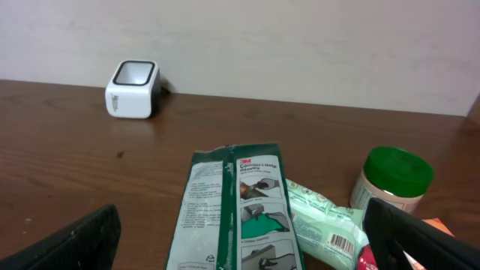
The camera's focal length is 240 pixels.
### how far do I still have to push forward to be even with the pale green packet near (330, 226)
13.0 centimetres

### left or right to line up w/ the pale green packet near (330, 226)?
right

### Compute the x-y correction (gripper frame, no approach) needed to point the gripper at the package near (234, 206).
left 0.5 centimetres, then down 12.4 centimetres

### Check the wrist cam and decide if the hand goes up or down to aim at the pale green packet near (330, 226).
down

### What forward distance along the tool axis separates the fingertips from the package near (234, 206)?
15.1 centimetres

